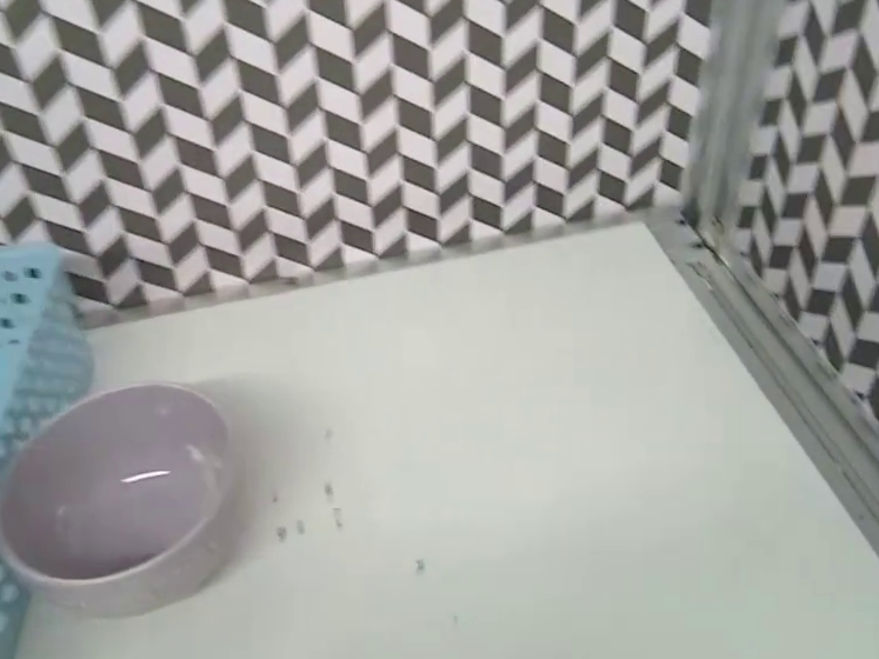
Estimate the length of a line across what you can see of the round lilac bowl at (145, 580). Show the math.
Real size ≈ 11.7 cm
Edges: (103, 392), (127, 614)
Size in the image = √((127 - 103)² + (614 - 392)²) = 223 px
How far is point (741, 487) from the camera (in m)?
0.412
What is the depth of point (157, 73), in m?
0.485
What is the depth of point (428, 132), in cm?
54.4
